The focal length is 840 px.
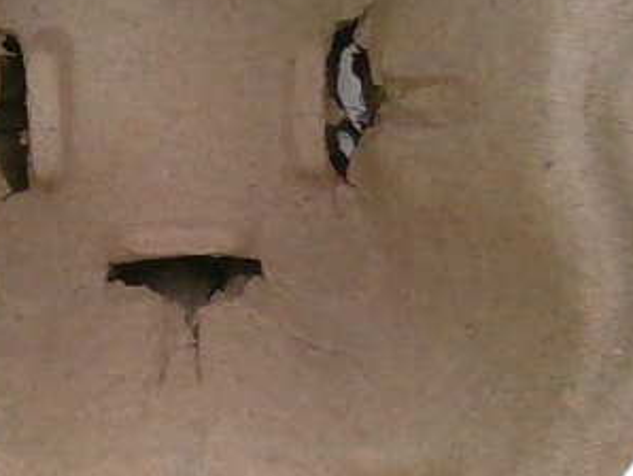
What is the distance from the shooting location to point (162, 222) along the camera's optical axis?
11.2 centimetres

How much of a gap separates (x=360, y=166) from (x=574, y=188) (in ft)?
0.102

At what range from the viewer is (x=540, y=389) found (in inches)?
3.47

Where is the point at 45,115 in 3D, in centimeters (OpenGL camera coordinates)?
(-3.6, 1.6, -10.8)

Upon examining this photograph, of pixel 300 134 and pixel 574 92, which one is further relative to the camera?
pixel 300 134

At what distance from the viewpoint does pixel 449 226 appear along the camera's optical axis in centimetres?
9.7

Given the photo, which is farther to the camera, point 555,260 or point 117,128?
point 117,128

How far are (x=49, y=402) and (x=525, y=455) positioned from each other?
5.1 cm

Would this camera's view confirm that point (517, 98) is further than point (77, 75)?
No

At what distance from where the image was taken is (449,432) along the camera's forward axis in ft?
0.301

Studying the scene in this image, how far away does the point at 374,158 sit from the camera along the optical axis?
0.105 meters

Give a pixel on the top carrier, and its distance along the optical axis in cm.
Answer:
(156,128), 11.1 cm

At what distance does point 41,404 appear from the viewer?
0.091 metres

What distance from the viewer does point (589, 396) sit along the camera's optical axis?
3.39 inches

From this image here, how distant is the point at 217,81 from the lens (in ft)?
0.366

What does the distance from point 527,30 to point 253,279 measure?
0.147 feet

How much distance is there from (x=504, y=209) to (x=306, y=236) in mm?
29

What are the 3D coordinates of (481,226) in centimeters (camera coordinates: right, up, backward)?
(1.7, 0.1, -9.3)
